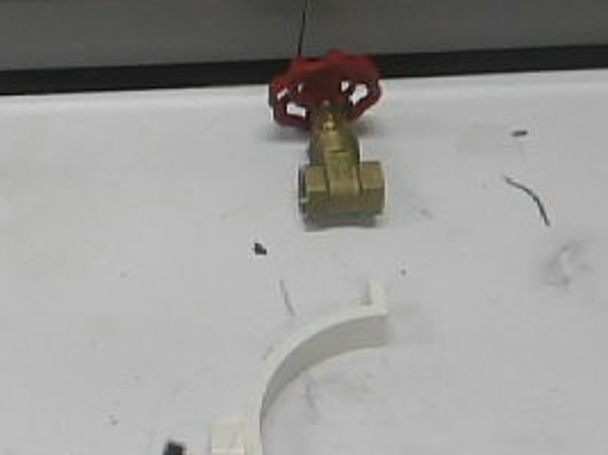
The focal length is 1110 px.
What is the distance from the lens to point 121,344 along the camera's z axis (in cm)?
43.8

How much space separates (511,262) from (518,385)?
0.065m

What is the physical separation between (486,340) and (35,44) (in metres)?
0.251

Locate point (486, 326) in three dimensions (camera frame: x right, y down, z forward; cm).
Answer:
(7.3, 4.0, 46.1)

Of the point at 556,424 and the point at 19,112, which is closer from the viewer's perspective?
the point at 556,424

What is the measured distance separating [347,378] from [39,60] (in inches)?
8.88

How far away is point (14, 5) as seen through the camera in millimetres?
510

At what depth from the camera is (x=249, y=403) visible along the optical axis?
1.334ft

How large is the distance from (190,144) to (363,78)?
0.278 ft

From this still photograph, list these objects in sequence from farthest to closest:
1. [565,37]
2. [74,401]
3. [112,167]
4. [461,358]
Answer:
[565,37] > [112,167] > [461,358] > [74,401]

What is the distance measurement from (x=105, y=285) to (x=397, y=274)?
0.122 meters

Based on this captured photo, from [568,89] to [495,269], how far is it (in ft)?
0.426

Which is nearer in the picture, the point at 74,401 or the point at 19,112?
the point at 74,401

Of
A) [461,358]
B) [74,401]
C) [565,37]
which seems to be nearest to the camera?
[74,401]

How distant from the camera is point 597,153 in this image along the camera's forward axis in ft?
1.772

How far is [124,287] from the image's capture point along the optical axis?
459 mm

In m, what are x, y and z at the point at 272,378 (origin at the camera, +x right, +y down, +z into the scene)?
(-0.012, 0.056, 0.415)

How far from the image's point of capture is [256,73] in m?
0.562

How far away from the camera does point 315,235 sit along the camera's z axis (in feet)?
1.605

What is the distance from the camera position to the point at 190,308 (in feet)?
1.491

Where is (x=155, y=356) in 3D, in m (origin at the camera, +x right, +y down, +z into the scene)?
(-0.058, 0.051, 0.436)

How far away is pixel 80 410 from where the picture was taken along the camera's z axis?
0.413 metres

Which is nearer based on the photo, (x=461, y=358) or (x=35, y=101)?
(x=461, y=358)
